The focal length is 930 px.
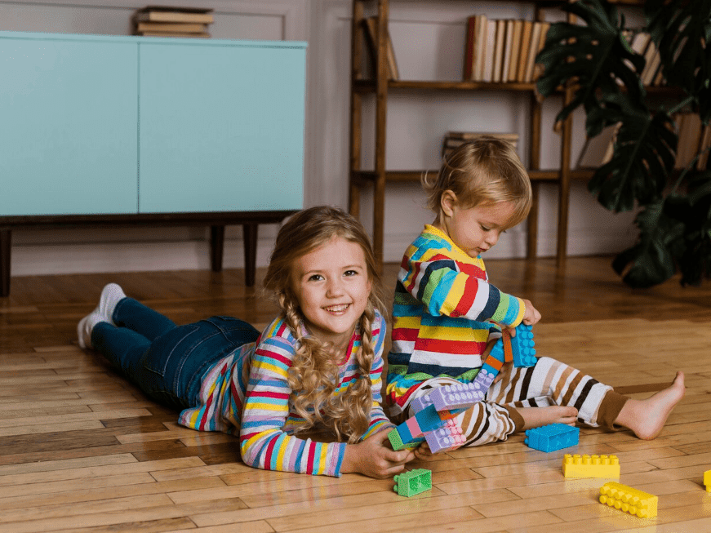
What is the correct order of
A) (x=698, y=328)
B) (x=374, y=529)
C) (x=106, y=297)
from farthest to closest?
(x=698, y=328), (x=106, y=297), (x=374, y=529)

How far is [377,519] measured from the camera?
4.32ft

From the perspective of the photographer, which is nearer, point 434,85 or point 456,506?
point 456,506

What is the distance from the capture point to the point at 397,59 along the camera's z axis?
406 cm

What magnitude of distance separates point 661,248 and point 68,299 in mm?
2079

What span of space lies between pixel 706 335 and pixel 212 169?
1.73 metres

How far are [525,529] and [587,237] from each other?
3.38 m

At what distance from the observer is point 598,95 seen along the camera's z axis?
408 cm

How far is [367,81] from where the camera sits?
387cm

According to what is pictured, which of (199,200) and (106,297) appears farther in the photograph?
(199,200)

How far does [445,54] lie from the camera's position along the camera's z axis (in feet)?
13.5

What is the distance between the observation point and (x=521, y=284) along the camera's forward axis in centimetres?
357

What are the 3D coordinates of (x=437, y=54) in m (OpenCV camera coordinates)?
(0.36, -0.94, 4.11)

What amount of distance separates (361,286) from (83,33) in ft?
7.96

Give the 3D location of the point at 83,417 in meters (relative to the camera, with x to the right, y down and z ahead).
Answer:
(-0.53, 0.29, 1.81)

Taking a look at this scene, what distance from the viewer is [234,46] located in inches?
128

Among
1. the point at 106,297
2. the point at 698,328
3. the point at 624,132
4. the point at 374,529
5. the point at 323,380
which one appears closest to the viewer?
the point at 374,529

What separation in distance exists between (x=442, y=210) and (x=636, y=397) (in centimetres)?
66

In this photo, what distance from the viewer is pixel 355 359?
1.60 meters

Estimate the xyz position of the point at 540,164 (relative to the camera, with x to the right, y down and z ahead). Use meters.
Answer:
(0.88, -0.48, 4.38)

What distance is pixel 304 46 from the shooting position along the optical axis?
3.34m

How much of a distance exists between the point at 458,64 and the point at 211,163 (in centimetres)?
141
